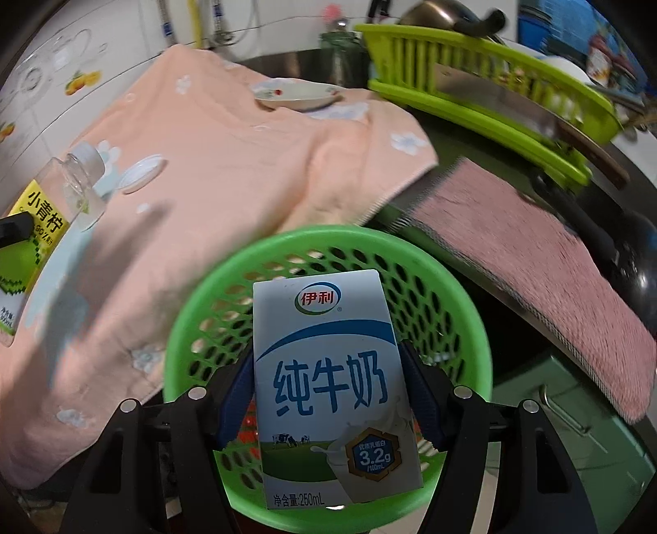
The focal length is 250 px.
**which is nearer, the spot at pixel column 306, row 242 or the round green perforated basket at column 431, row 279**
round green perforated basket at column 431, row 279

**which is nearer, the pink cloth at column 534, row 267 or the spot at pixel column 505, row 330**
pink cloth at column 534, row 267

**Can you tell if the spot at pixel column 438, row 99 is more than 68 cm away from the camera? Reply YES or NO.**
NO

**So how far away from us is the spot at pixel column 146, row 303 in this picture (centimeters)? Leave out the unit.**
18.6

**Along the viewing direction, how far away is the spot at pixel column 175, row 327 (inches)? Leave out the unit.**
7.7

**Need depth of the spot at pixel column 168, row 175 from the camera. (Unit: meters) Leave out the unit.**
0.294

